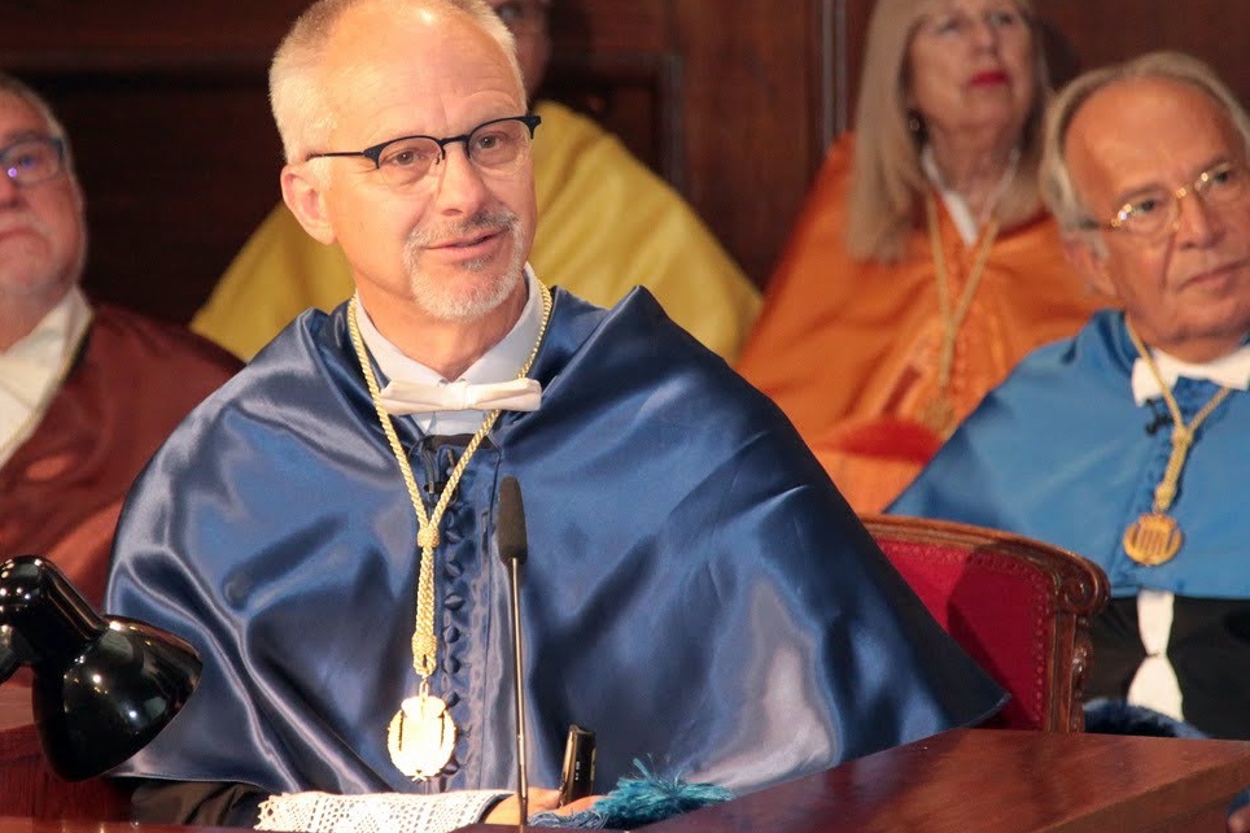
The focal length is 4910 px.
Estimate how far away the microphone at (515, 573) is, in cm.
412.5
